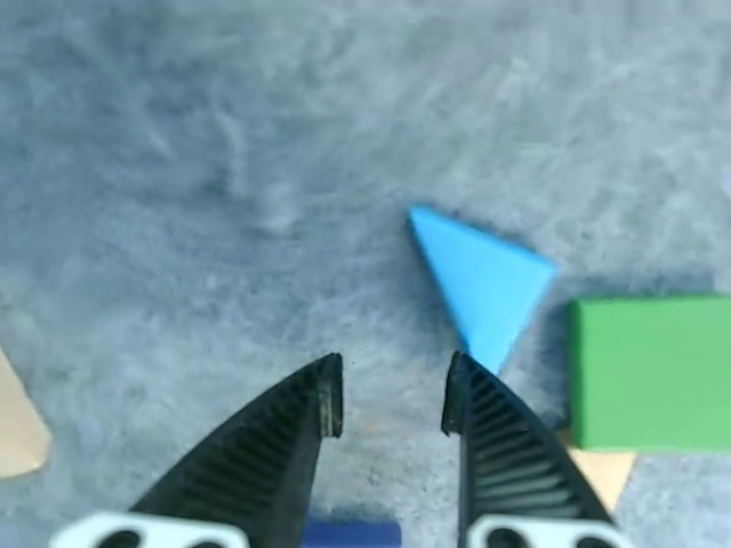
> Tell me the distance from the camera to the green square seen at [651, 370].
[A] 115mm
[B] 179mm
A
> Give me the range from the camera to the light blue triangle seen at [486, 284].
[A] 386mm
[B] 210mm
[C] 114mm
C
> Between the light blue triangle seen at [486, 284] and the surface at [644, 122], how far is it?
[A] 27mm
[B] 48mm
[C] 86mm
B
